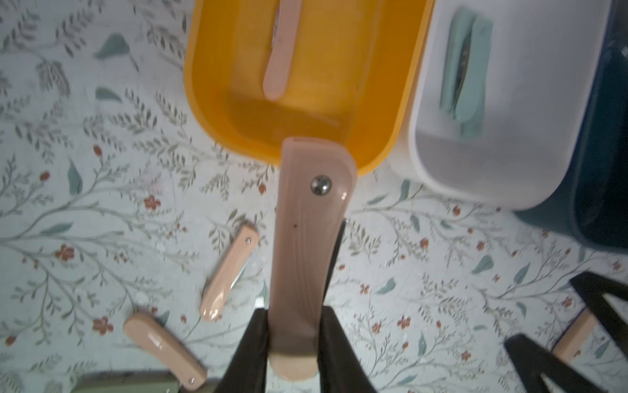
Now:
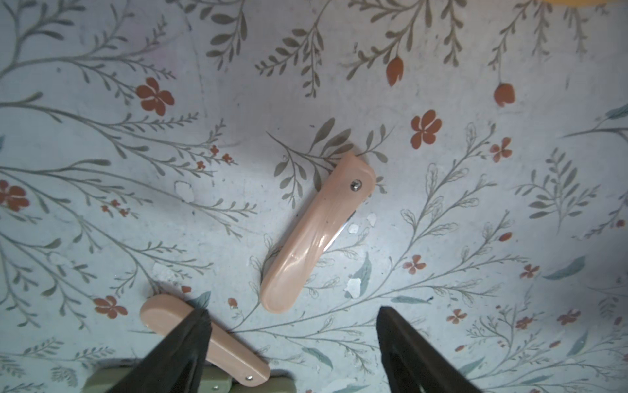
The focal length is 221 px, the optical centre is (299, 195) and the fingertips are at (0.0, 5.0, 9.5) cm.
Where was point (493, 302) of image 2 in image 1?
[351, 312]
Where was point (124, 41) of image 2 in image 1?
[141, 181]
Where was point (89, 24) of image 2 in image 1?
[128, 176]
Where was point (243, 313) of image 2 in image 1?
[190, 327]
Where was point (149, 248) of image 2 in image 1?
[136, 281]
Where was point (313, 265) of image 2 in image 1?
[232, 288]
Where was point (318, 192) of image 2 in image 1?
[231, 244]
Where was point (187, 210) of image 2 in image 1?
[161, 257]
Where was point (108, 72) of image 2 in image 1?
[132, 193]
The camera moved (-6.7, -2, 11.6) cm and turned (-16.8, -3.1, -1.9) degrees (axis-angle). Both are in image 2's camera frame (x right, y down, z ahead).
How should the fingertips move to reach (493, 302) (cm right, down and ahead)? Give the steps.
Same point in image 1: (351, 312)
Lens distortion: small
With the camera's turn undone = (351, 312) rotated by (16.8, 3.1, 1.9) degrees = (355, 241)
Disparity in x = 355 - 493 = -138 px
Pixels from centre = 355 - 299 = 56 px
Depth = (focal length × move right - pixels from centre × move ahead) / disparity = (221 × (-6.7) - 56 × 11.6) / (-138) = (-1480.7 - 649.6) / (-138) = -2130.3 / (-138) = 15.4 cm
Right of the camera ≈ 13.7 cm
Down from the camera ≈ 7.0 cm
From the fingertips = (right, down, depth) - fingertips = (13.7, 7.0, 15.4) - (0.0, 5.0, 9.5) = (13.7, 2.0, 5.9) cm
If I closed now, would that point be between the fingertips? no
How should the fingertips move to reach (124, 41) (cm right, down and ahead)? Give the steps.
Same point in image 1: (141, 181)
Lens distortion: small, but non-square pixels can throw off triangulation
Depth by eye ≈ 9.0 cm
Right of the camera ≈ -7.1 cm
Down from the camera ≈ -5.9 cm
From the fingertips = (right, down, depth) - fingertips = (-7.1, -5.9, 9.0) - (0.0, 5.0, 9.5) = (-7.1, -10.9, -0.5) cm
If I closed now, would that point be between the fingertips? no
